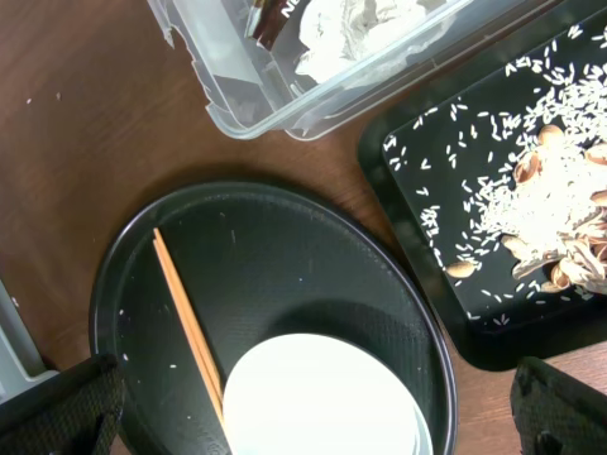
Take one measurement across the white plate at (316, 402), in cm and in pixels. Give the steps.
True size ≈ 16.6 cm
Edge pixels: (224, 394), (410, 394)
Size in pixels = 410 - 224 = 186 px
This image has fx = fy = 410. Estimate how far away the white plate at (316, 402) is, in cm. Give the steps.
Distance = focal length · true size / size in pixels = 410 · 16.6 / 186 = 36.6 cm
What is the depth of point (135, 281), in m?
0.413
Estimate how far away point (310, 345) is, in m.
0.346
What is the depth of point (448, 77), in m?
0.275
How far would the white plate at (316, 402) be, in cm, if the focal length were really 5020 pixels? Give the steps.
Distance = focal length · true size / size in pixels = 5020 · 16.6 / 186 = 448.0 cm
